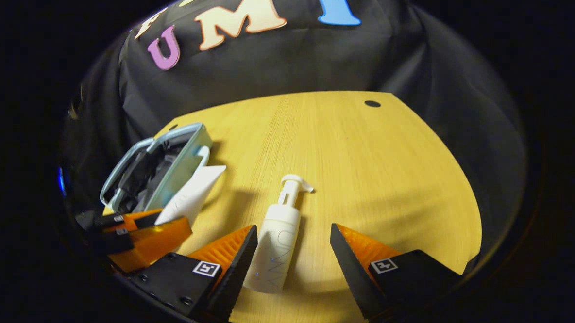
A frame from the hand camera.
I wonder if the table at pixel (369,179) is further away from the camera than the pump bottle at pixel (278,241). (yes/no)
yes
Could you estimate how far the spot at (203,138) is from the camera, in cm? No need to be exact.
33 cm
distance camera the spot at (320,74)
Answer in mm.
520 mm
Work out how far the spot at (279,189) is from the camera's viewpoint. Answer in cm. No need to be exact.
26 cm
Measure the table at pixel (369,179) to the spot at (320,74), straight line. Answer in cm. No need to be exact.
51 cm
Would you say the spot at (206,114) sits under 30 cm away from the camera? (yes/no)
no
